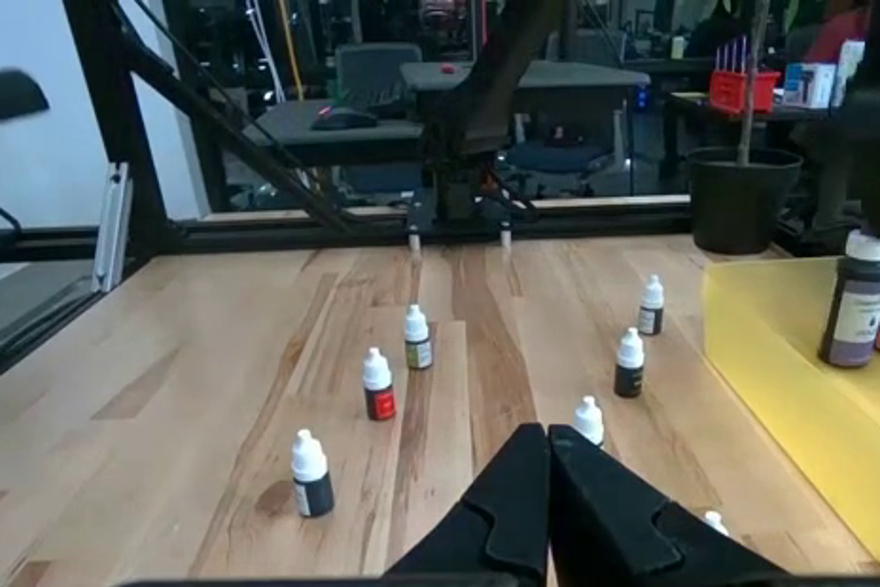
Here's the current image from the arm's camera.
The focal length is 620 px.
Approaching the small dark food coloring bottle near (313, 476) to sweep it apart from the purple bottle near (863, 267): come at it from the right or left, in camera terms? right
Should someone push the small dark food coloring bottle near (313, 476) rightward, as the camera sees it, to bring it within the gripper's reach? yes
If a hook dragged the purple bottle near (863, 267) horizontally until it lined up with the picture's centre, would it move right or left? left
